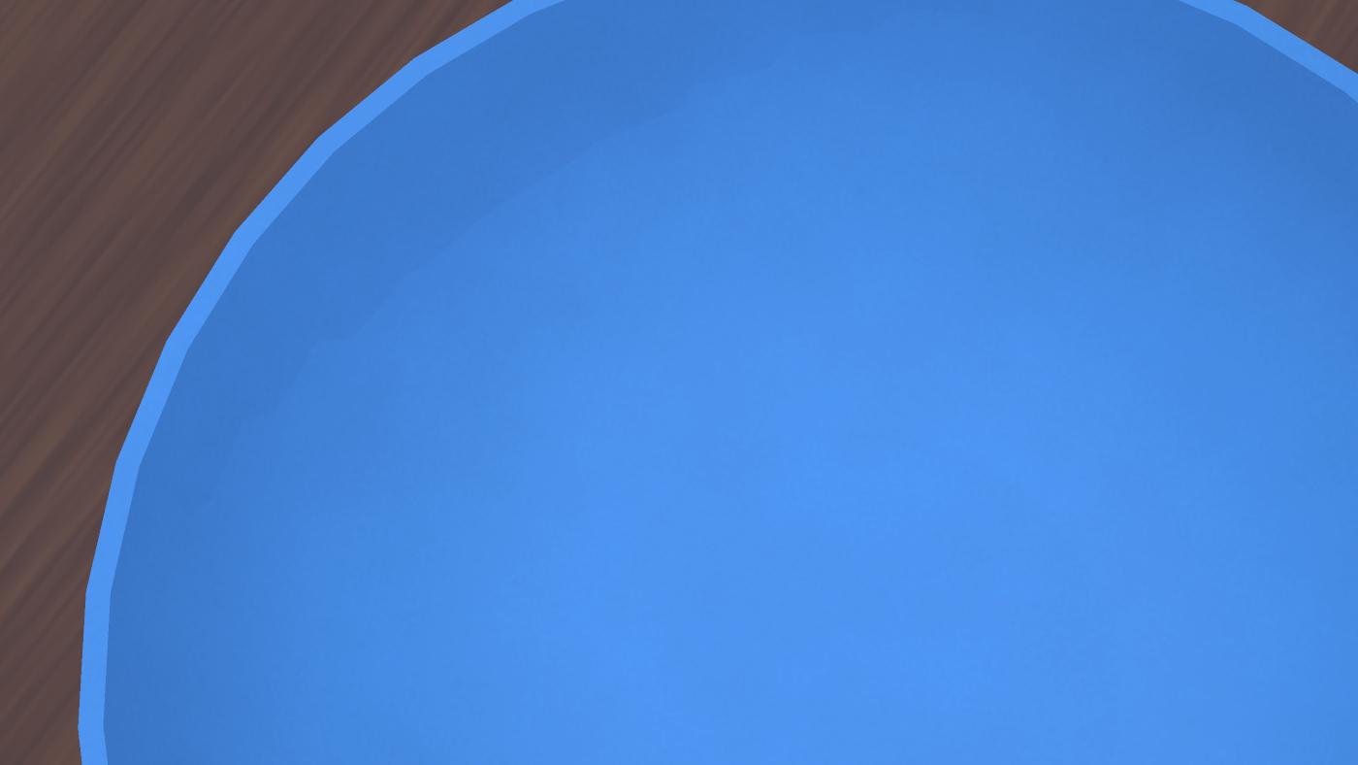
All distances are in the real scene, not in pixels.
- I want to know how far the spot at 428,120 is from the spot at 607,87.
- 2.6 cm
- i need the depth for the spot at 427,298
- 26.0 cm
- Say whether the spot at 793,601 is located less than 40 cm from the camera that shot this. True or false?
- true
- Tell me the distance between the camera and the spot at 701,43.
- 25.5 cm
